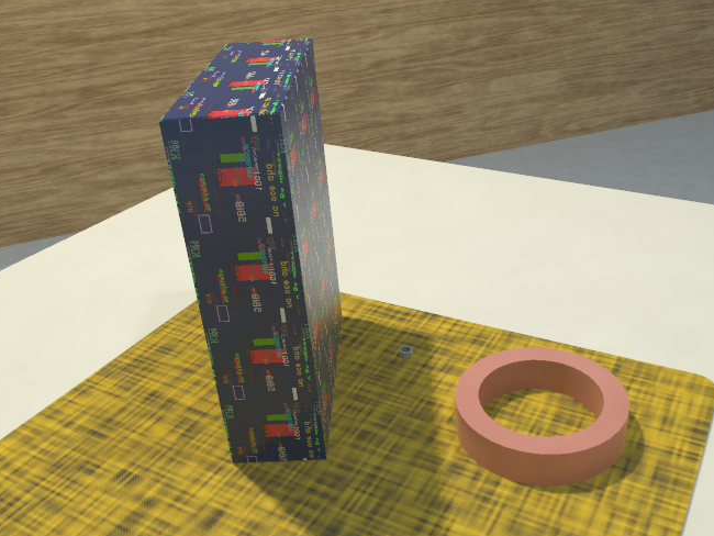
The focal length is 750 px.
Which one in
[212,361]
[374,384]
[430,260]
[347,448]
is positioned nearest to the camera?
[212,361]

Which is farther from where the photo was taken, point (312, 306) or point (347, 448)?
point (347, 448)

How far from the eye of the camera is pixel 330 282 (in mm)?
534

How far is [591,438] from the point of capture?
42.4 cm

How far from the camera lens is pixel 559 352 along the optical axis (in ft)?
1.640

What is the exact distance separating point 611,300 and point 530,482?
0.733 ft

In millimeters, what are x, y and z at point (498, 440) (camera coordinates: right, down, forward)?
(81, 99, 429)

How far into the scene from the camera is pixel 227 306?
1.351 feet

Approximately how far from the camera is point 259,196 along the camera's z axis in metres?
0.380

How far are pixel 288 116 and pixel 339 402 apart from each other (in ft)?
0.694

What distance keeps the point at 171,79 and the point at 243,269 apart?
8.292ft

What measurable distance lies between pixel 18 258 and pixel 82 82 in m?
0.665

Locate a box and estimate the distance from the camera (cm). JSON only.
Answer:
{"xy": [260, 244], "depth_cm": 39.3}

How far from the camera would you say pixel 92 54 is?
2.642m

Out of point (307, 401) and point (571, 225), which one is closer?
point (307, 401)

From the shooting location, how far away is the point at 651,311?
581mm

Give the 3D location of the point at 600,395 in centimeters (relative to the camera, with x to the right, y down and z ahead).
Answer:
(15.1, 8.0, 46.3)

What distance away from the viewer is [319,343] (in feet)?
1.497
